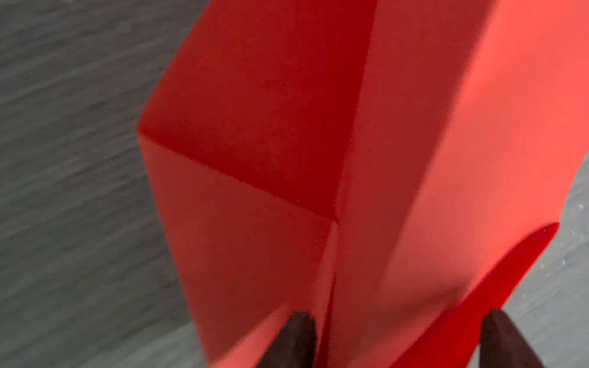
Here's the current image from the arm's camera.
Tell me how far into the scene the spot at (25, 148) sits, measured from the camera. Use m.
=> 0.099 m
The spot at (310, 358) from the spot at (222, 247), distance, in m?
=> 0.033 m
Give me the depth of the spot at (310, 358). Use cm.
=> 9.8 cm
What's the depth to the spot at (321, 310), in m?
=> 0.108 m
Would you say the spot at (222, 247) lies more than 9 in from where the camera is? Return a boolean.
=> false
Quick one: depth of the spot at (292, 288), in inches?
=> 4.3 in
